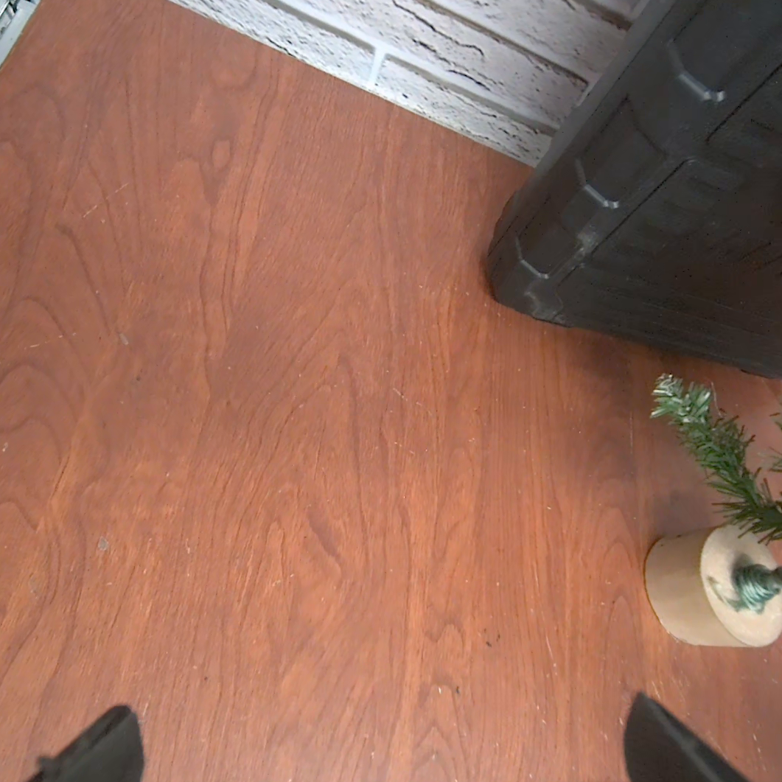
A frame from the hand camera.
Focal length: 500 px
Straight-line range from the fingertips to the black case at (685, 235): 12.5 in.
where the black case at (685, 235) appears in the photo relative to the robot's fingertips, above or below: Above.
